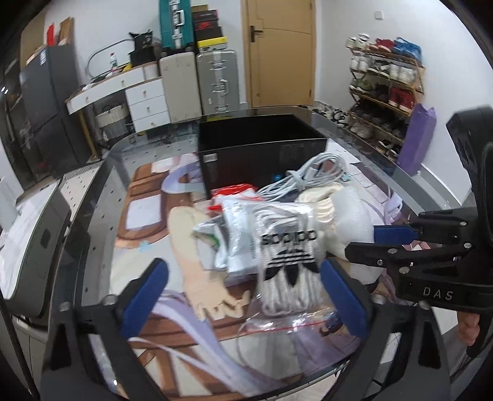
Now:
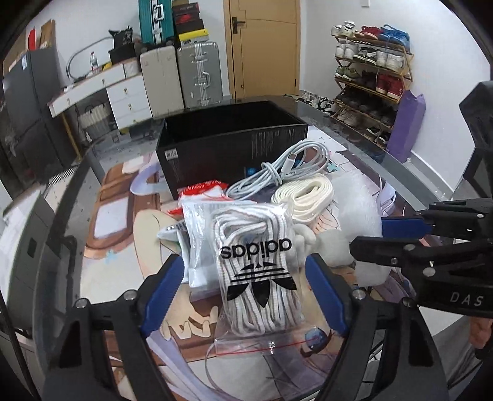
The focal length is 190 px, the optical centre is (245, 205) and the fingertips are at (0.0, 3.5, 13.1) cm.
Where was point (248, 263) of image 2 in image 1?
[282, 250]
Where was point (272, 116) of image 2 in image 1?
[295, 129]
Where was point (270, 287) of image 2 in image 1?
[299, 270]
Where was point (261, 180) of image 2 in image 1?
[287, 185]
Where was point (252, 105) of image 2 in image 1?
[277, 118]
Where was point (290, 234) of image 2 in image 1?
[315, 228]
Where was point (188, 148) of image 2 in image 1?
[226, 153]
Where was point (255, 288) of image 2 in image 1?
[286, 271]
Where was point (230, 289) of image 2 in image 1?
[267, 270]
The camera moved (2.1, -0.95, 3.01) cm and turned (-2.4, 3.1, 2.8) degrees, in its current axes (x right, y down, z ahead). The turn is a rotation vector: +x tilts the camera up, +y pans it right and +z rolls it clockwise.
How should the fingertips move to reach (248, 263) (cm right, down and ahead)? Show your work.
In image 1: (282, 250)
Lens distortion: too large to triangulate
Depth ≈ 11.6 cm
Right of the camera ≈ 0.2 cm
Down from the camera ≈ 3.7 cm
From the fingertips = (right, down, depth) − fingertips = (0.2, 3.7, 11.6) − (0.0, 3.5, 13.1) = (0.2, 0.2, -1.5) cm
Between the fingers? yes
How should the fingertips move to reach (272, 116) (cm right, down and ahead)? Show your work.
In image 1: (295, 129)
Lens distortion: small
Corrected for the turn = (295, 129) rotated by (2.4, -3.1, -2.8) degrees = (281, 118)
Shift in x = 281 − 272 = 9 px, too small to triangulate
Depth ≈ 26.5 cm
Right of the camera ≈ 4.2 cm
Down from the camera ≈ -13.5 cm
From the fingertips = (right, down, depth) − fingertips = (4.2, -13.5, 26.5) − (0.0, 3.5, 13.1) = (4.2, -17.0, 13.4) cm
Between the fingers? no
